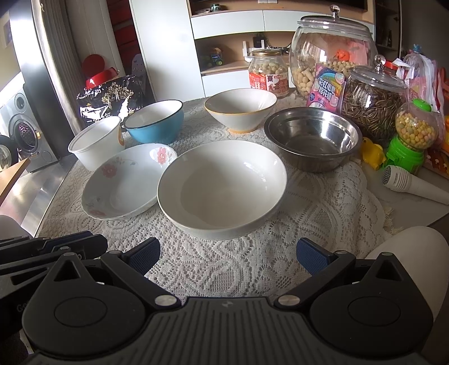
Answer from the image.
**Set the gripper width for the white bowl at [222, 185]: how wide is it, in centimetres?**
Side to side, the width of the white bowl at [222, 185] is about 15.5 centimetres.

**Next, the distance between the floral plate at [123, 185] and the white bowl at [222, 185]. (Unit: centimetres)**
As the crow flies, the floral plate at [123, 185] to the white bowl at [222, 185] is 19.3 centimetres.

